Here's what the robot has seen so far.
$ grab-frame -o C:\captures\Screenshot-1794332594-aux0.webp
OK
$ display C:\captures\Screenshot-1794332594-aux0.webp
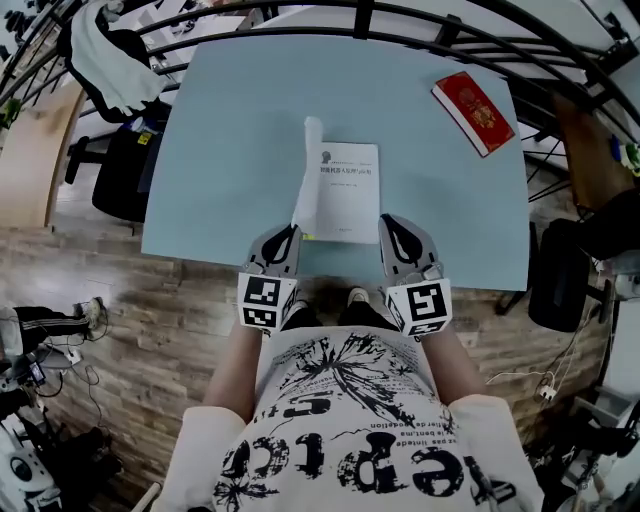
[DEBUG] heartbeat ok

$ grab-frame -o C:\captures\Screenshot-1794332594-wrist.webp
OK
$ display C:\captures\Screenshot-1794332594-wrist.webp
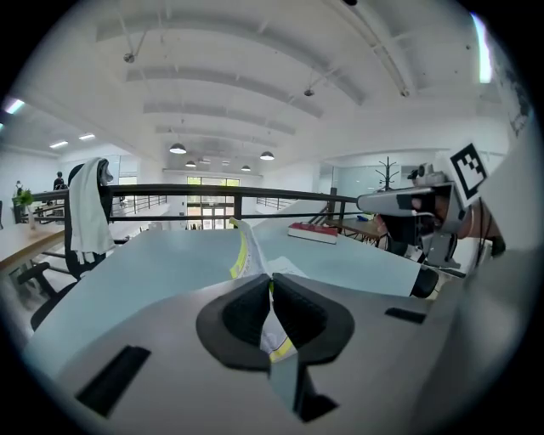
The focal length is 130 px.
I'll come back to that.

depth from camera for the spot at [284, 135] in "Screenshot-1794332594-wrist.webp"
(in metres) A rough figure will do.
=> Around 4.9 metres.
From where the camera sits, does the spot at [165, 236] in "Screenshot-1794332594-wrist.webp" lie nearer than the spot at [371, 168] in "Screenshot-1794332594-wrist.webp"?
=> Yes.
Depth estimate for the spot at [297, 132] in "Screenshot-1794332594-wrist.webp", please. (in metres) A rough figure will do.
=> Around 4.7 metres.
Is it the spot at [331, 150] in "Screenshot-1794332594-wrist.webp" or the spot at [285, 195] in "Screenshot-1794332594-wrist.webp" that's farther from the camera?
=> The spot at [331, 150] in "Screenshot-1794332594-wrist.webp".
